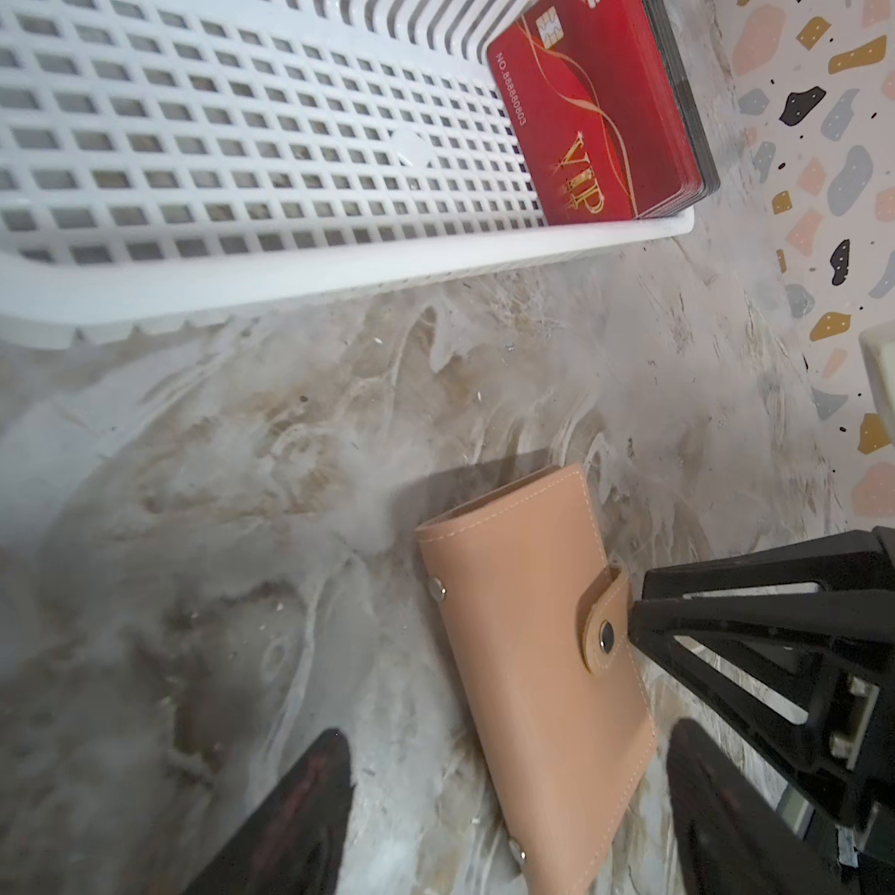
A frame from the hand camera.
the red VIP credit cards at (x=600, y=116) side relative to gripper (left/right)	Right.
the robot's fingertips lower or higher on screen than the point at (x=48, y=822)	Higher.
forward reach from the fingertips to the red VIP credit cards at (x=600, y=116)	168 millimetres.
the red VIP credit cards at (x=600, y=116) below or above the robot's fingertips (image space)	Above.
